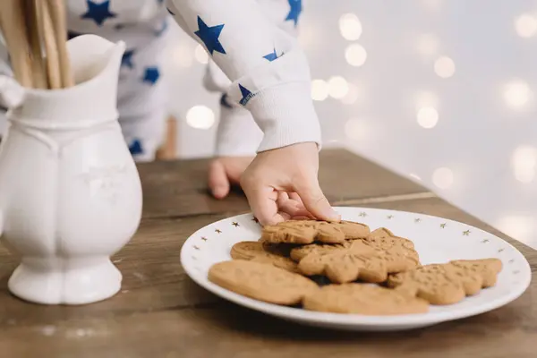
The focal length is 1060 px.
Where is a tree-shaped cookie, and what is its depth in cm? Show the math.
Location: (447, 280)
Opposite edges: (388, 285), (498, 272)
Size in the image = sqrt((498 - 388)^2 + (285 - 272)^2) = 111 px
Real size: about 7.6 cm
Distance = focal length * real size / size in the image = 1060 * 7.6 / 111 = 72.6 cm
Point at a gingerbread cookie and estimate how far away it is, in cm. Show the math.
Location: (363, 301)
Opposite edges: (304, 298), (428, 304)
Size in the image = sqrt((428 - 304)^2 + (304 - 298)^2) = 124 px
Real size: about 8.0 cm
Distance = focal length * real size / size in the image = 1060 * 8.0 / 124 = 68.4 cm
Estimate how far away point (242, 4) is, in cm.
93.6
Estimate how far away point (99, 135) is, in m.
0.722
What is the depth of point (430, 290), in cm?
70.9
